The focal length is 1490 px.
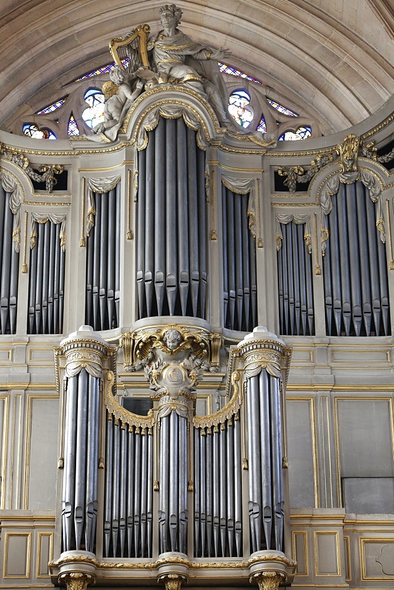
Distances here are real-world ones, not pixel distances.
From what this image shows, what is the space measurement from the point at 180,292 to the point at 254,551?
4.91 meters

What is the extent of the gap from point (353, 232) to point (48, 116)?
5.80m

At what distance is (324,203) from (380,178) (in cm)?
90

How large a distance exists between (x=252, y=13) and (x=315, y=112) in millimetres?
1918

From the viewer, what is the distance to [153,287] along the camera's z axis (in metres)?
20.5

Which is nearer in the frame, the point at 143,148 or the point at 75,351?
the point at 75,351

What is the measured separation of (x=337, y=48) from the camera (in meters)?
23.8

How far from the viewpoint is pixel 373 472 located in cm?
2009

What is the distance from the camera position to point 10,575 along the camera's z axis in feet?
55.3

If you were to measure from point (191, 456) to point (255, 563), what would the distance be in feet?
4.84

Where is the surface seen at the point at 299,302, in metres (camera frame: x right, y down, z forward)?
(1.47, 0.11, 21.16)

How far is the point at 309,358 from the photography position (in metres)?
20.8

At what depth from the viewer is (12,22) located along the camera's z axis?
23.7 metres

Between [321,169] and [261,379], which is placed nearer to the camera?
[261,379]

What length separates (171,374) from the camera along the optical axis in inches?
686

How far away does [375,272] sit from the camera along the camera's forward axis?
21297 millimetres

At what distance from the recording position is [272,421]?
17172mm

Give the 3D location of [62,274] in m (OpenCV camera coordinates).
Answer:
(-1.92, -0.30, 21.28)

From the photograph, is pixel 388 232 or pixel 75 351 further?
pixel 388 232

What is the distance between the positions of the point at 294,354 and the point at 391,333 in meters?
1.41

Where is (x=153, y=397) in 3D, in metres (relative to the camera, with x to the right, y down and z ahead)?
(-0.51, 1.20, 17.41)
